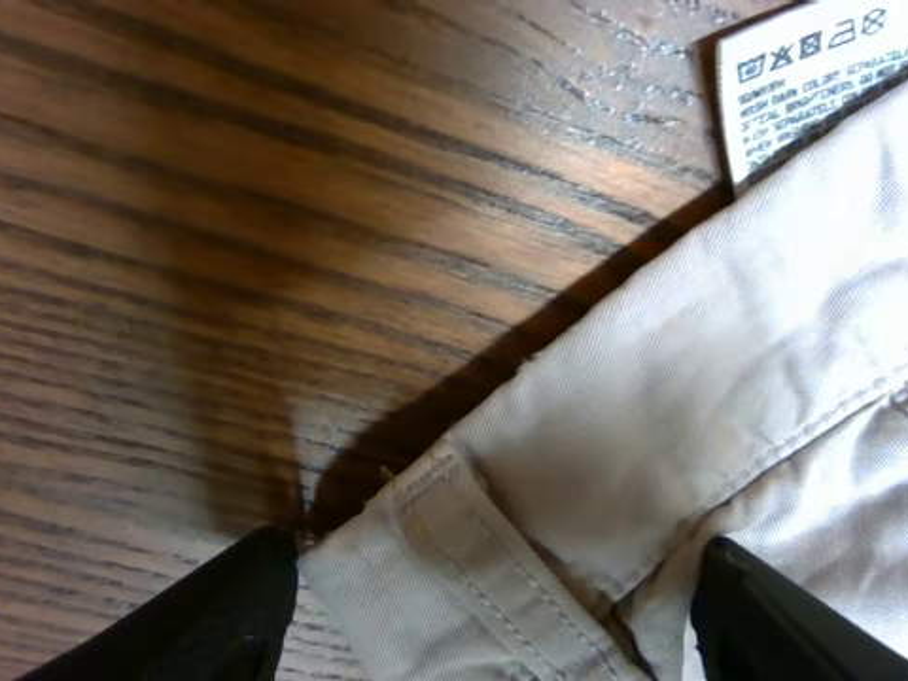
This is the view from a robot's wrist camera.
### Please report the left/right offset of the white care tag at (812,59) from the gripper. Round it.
It comes to 4 centimeters to the right.

